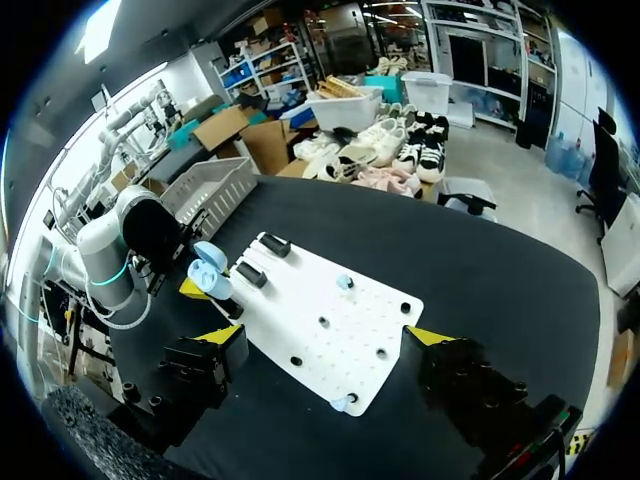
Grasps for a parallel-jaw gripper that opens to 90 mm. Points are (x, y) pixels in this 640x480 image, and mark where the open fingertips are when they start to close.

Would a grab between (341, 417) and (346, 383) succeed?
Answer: Yes

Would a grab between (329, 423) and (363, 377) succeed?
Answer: Yes

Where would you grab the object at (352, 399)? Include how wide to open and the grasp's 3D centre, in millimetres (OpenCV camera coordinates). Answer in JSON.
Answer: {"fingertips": [[340, 387], [354, 414]], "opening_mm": 36, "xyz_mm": [24, 160, 183]}

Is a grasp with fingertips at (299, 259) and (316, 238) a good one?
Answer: No

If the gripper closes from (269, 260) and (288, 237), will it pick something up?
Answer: Yes

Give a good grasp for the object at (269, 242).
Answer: [[270, 258], [286, 239]]

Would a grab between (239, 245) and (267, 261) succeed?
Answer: No

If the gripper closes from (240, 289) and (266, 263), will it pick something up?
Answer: Yes

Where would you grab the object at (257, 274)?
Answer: [[247, 288], [263, 267]]

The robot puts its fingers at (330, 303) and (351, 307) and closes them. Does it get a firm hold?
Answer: No

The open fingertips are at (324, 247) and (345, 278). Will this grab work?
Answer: No

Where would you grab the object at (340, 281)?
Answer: [[332, 286], [358, 290]]

